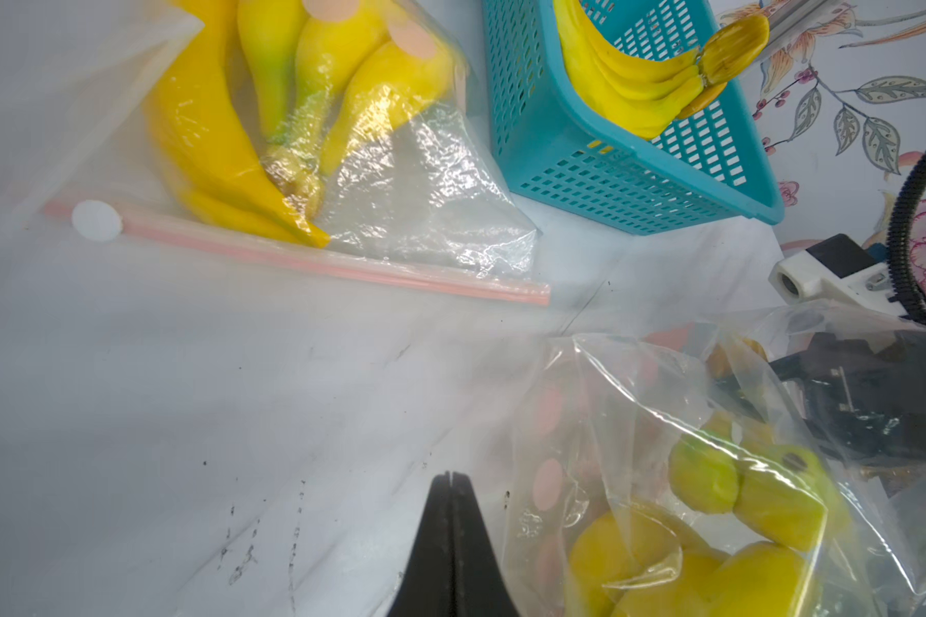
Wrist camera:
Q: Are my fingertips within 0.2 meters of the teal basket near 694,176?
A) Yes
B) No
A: B
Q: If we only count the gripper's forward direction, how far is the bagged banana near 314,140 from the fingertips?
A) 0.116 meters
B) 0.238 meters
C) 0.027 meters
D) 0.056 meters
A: A
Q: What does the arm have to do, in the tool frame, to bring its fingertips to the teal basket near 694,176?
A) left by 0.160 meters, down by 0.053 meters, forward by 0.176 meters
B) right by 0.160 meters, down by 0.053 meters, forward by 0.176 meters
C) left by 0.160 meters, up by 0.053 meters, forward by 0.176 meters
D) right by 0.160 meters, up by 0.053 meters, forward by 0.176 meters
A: D
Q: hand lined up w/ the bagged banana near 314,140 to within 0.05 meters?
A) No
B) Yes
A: A
